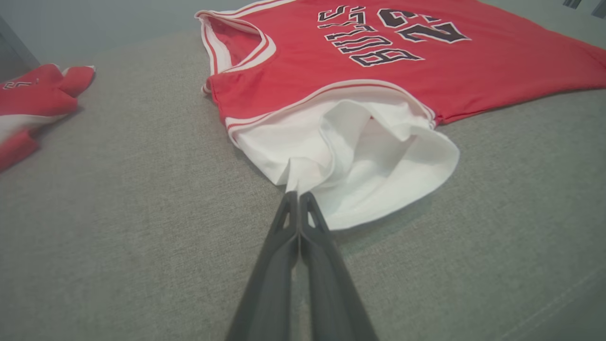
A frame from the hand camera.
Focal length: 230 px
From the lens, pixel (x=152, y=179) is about six inches away.
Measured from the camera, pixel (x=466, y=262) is five inches away.
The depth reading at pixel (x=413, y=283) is five inches.
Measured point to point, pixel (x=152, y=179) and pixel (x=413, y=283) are seven inches apart.
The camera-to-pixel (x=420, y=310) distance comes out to five inches.
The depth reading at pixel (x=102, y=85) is nine inches.
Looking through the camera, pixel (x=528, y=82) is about eight inches away.
